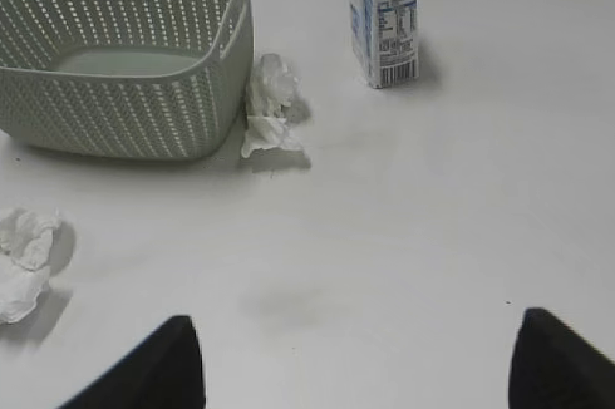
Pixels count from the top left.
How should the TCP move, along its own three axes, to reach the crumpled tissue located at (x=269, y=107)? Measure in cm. It's 6.2cm to the left, 3.3cm down and 37.1cm forward.
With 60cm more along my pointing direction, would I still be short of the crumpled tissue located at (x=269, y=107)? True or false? False.
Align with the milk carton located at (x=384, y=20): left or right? It's right for the milk carton located at (x=384, y=20).
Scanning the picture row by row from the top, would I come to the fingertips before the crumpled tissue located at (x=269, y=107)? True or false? False.
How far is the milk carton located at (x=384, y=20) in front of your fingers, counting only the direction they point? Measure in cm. It's 37.5cm.
